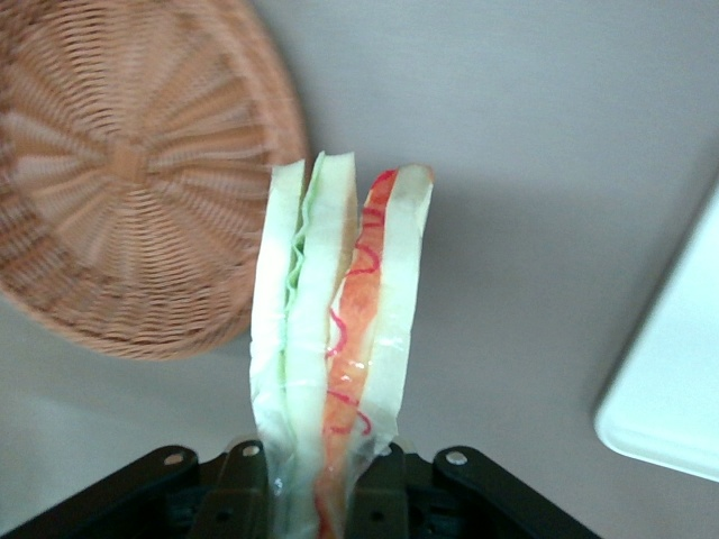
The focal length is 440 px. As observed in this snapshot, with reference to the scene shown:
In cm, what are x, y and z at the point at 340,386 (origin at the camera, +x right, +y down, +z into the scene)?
(-0.6, 2.9, 11.4)

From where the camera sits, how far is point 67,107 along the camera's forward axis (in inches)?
12.53

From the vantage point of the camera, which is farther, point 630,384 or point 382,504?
point 630,384

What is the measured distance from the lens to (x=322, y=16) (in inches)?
11.04

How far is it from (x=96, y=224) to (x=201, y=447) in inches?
9.43

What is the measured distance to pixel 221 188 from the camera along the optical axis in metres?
0.321

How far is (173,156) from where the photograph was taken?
1.041ft

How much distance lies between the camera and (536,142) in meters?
0.288

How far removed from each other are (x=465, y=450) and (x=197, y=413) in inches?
14.65

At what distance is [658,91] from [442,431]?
300 mm

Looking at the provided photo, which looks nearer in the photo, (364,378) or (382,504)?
(382,504)

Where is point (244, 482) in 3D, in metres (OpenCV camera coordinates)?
(-0.027, 0.048, 0.100)

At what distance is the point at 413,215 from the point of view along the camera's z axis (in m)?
0.126

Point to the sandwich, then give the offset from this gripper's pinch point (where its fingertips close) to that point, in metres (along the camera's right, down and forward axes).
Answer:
(333, 338), offset (0.004, -0.036, -0.047)

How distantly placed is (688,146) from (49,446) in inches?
25.36

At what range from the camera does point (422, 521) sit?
10.6 cm

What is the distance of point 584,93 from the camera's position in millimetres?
274
